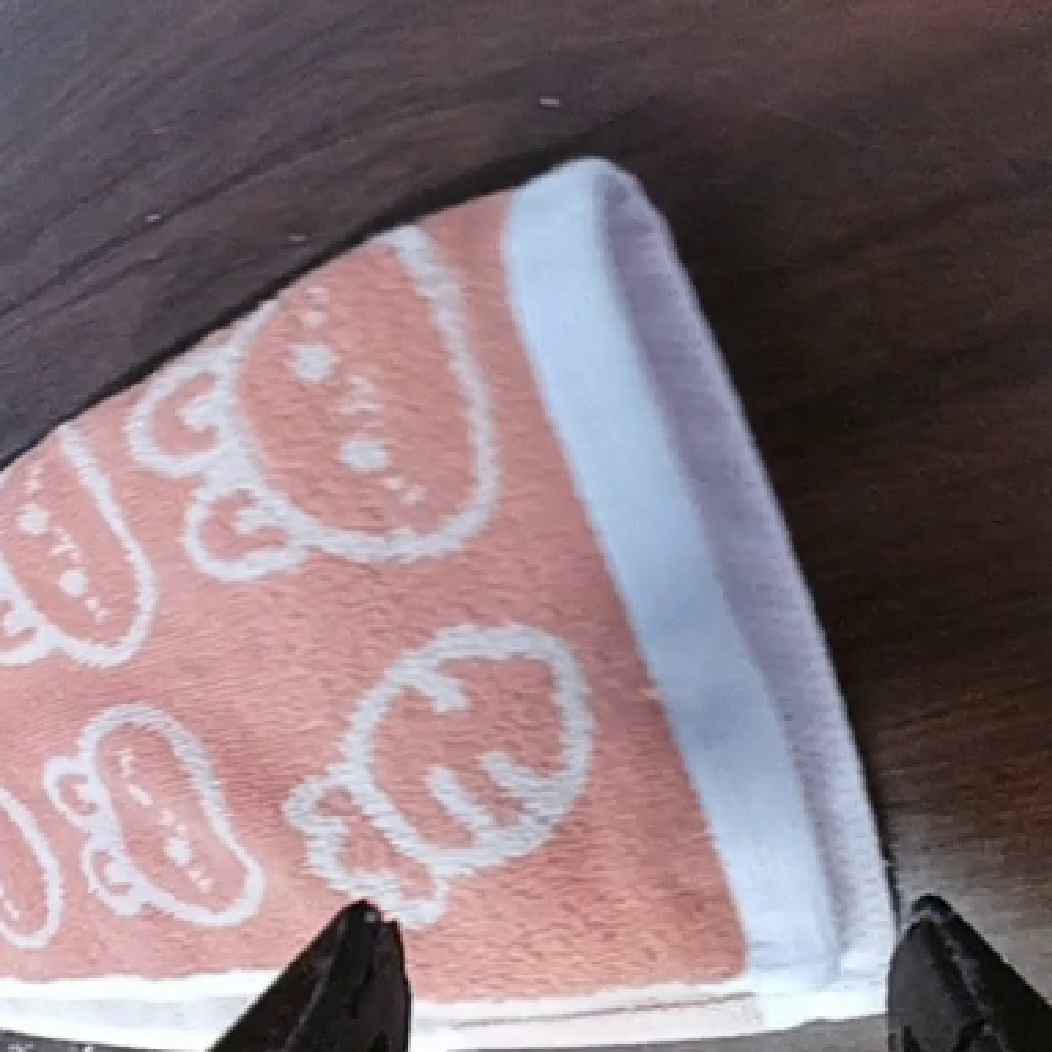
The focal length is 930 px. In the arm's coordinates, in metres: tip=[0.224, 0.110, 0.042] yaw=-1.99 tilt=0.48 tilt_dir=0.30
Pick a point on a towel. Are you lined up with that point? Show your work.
Towel: pixel (404, 604)
Spot straight below the gripper: (697, 862)
Error right in the image ≈ -0.042 m
Error up in the image ≈ 0.033 m
Image right, in the arm's axes = (cos(yaw), sin(yaw)) = (cos(-1.99), sin(-1.99)) = (-0.407, -0.913)
Image up, in the arm's axes = (-sin(yaw), cos(yaw)) = (0.913, -0.407)
Move = error right × image right + error up × image up = -0.042 × (-0.407, -0.913) + 0.033 × (0.913, -0.407) = (0.047, 0.025) m
New position = tip + move = (0.224, 0.110) + (0.047, 0.025) = (0.271, 0.135) m
Length of the move = √(0.047² + 0.025²) = 0.053 m
Lined up (within 0.02 m)? 0.053 ≥ 0.02, so no
